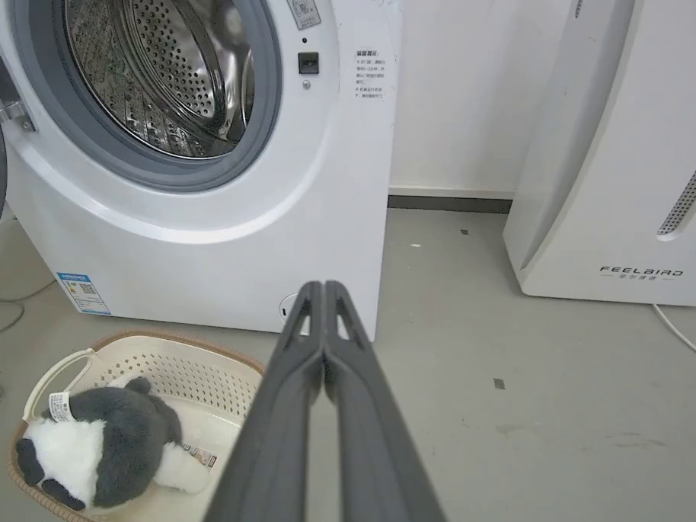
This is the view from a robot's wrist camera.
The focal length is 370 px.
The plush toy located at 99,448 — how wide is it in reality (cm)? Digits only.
13.0

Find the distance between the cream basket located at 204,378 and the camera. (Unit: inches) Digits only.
22.8

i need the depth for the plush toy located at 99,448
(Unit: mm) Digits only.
397

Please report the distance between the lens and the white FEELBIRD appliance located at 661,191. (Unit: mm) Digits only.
560

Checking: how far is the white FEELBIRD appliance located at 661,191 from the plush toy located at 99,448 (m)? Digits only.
0.845

